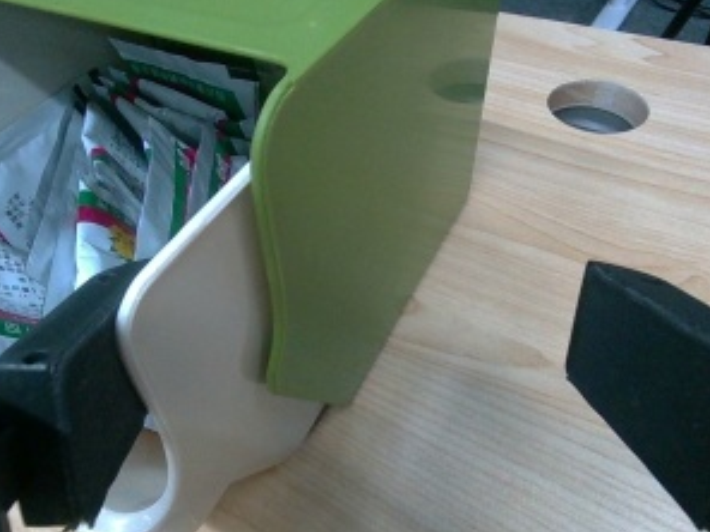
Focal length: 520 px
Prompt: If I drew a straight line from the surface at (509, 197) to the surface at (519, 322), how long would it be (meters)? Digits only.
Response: 0.070

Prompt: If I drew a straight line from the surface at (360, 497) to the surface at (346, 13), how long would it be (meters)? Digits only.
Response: 0.137

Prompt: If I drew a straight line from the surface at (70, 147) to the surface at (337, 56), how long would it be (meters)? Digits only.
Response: 0.136

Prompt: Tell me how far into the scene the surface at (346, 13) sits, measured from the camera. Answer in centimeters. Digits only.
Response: 9.7

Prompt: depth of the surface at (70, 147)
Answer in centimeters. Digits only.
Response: 18.4

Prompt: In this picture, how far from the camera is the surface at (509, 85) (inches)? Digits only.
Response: 12.2

